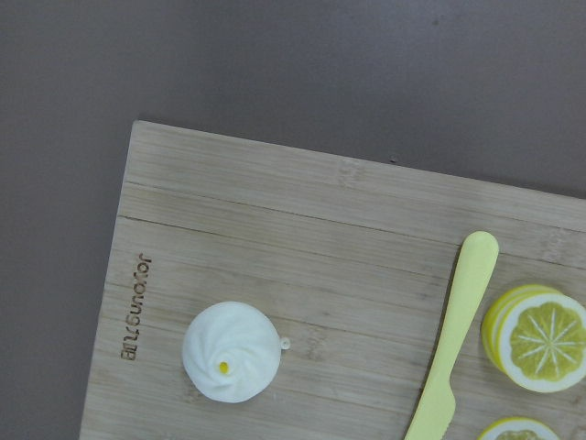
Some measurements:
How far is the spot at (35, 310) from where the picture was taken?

0.294 m

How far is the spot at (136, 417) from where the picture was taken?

0.278 m

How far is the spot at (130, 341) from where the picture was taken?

0.278 m

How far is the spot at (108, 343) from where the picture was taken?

0.279 m

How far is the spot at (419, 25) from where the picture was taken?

0.280 m

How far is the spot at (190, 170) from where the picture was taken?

0.275 m

